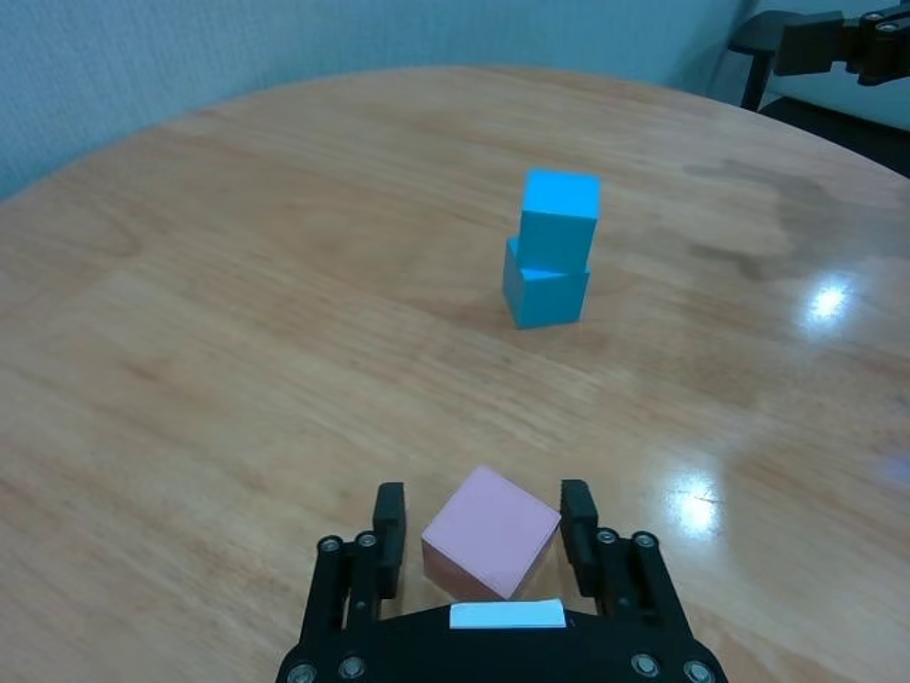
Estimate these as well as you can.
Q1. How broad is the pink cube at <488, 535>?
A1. Around 3.1 centimeters

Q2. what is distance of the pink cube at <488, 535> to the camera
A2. Around 16.0 centimeters

